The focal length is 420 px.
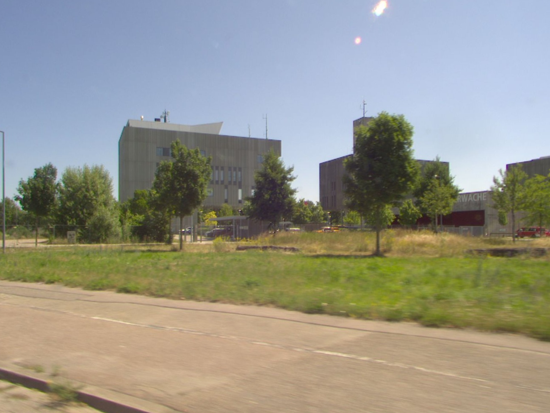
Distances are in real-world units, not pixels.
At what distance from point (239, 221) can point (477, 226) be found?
4559cm

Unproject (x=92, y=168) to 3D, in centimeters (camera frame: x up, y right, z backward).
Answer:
(438, -2195, -4965)

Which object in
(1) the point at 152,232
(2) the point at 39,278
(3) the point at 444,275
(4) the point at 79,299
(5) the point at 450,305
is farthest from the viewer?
(1) the point at 152,232

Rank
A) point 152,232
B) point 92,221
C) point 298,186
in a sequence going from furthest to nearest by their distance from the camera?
point 152,232 → point 92,221 → point 298,186

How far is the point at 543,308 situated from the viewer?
6.35 m

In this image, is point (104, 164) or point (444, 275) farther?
point (104, 164)

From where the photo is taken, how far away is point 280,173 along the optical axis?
137ft

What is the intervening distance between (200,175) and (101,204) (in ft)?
84.6

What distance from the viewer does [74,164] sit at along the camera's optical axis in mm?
48224

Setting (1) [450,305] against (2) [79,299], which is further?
(2) [79,299]

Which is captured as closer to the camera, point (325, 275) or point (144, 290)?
point (144, 290)

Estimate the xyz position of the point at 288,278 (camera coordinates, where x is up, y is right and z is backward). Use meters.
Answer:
(-1.78, 0.36, -10.65)

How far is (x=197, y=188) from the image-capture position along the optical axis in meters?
27.1

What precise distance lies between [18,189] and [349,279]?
29375 millimetres

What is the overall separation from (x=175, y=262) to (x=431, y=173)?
1654 inches

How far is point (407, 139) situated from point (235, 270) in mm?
12232

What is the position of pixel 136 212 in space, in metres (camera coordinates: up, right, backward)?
(-0.74, -18.93, -56.18)

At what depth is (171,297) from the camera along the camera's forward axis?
8148 millimetres

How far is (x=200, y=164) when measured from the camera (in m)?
26.6

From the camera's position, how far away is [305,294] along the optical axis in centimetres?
713

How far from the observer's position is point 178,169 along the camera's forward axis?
87.3 ft

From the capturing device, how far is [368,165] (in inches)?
811

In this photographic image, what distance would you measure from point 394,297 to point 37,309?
20.8 ft
